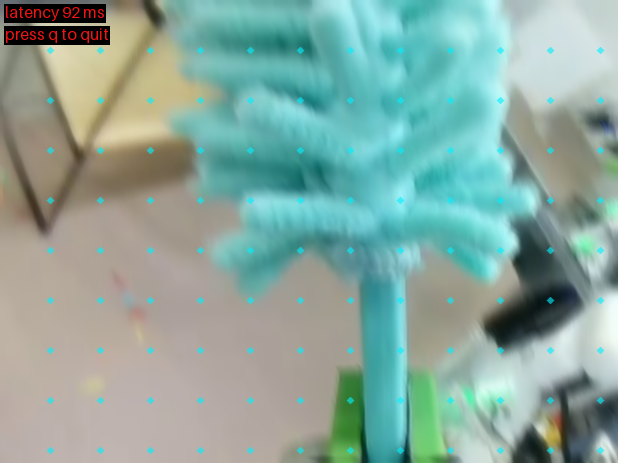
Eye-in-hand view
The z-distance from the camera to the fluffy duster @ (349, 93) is 10.2 cm.
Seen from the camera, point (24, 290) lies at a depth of 56.1 cm.
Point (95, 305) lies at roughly 60.9 cm from the camera.
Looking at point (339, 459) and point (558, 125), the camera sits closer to point (339, 459).
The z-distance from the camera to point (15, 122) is 64.5 cm.
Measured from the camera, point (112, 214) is 68.1 cm away.
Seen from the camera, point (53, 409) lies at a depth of 51.9 cm.
